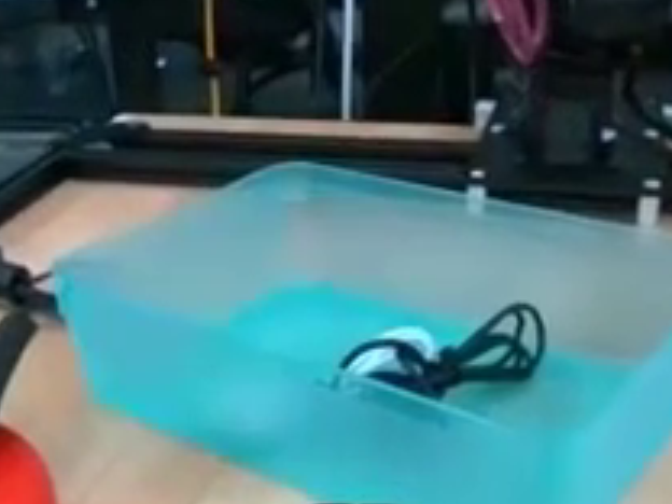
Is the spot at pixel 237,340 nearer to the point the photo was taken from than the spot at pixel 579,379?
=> yes
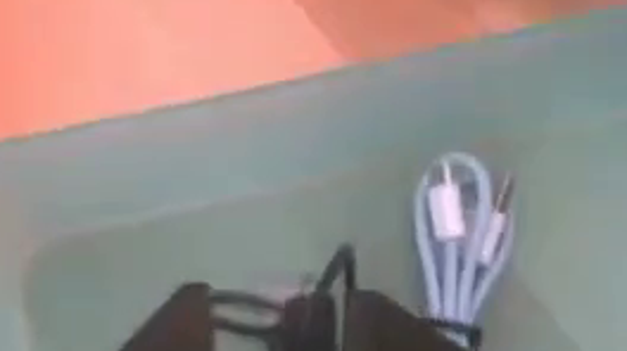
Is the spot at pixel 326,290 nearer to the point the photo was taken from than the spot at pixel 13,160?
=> no
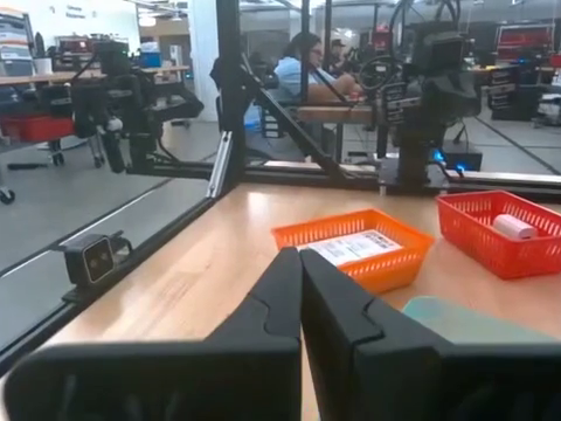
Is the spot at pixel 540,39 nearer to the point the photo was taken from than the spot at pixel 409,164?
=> no
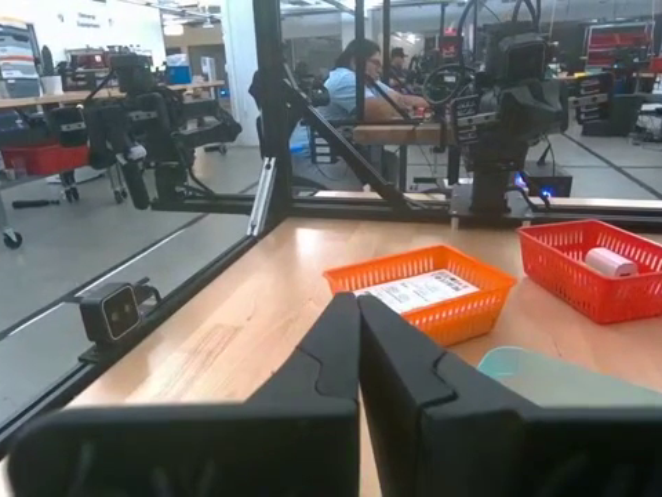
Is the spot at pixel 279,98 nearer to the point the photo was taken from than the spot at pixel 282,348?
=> no
